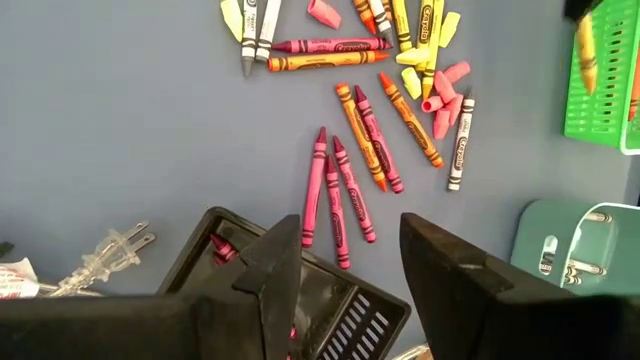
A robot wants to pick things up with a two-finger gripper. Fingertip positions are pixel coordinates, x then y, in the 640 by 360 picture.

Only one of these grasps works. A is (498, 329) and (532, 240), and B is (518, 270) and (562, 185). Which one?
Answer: B

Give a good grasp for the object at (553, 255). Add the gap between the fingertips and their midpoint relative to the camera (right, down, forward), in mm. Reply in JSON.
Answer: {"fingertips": [[521, 273], [561, 185]], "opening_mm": 85, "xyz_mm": [197, 44, 283]}

